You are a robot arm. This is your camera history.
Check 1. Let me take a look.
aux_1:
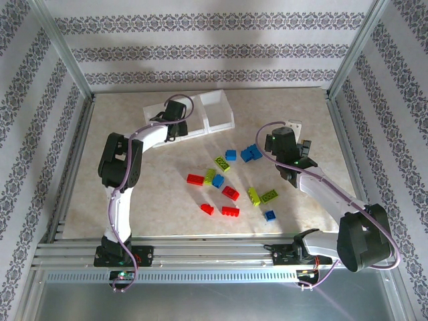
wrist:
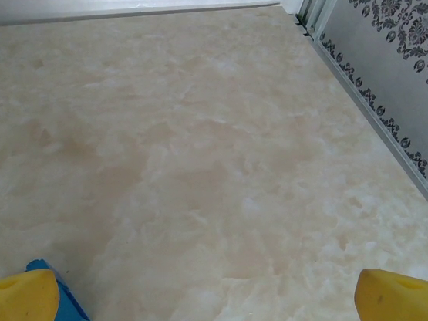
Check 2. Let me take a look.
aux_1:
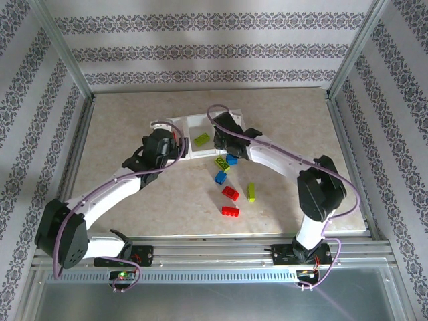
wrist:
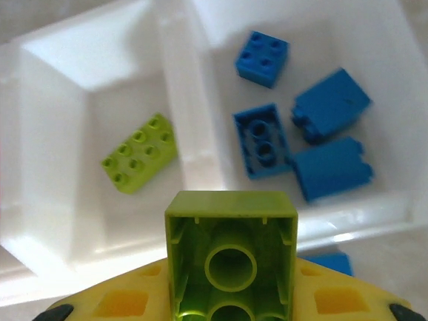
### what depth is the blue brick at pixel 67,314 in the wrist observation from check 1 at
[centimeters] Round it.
20 cm.

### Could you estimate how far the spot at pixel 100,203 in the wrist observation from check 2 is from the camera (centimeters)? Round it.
25 cm.

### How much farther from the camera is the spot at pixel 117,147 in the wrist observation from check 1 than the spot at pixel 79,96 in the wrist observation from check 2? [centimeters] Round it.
5 cm.

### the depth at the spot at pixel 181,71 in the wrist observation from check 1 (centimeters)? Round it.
38 cm.

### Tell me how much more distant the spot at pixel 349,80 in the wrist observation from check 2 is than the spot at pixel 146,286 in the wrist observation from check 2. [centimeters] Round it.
12 cm.

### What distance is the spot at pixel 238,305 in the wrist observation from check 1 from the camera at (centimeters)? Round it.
24 cm.

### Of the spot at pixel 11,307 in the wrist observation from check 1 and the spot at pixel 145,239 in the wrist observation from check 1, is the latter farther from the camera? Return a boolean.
True

